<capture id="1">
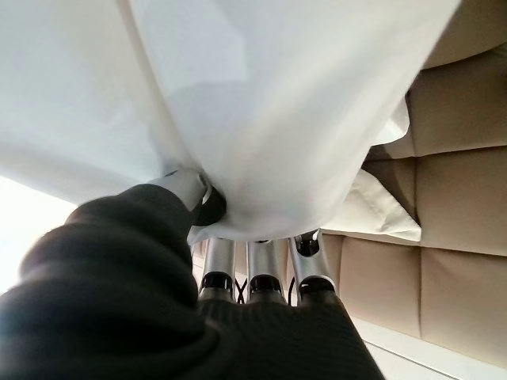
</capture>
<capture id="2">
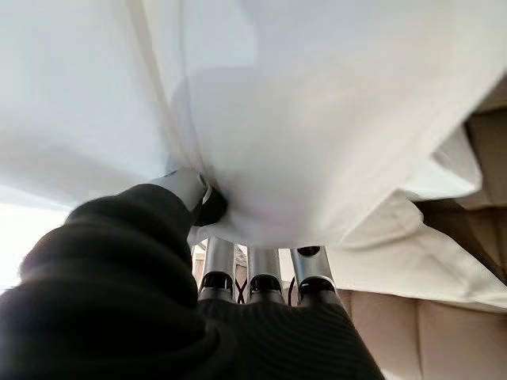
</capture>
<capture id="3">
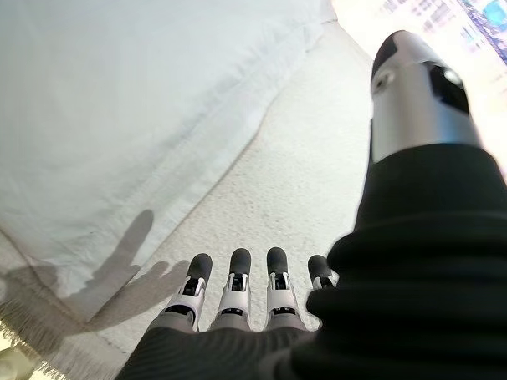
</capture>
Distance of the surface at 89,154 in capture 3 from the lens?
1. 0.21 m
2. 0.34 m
1.
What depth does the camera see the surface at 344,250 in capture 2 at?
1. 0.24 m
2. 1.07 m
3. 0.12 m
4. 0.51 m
4.
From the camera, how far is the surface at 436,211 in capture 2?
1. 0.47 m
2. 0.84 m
1.
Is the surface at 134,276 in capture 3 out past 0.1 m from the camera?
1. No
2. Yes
2.
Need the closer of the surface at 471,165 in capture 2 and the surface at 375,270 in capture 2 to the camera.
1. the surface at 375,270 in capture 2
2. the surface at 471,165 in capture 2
2.
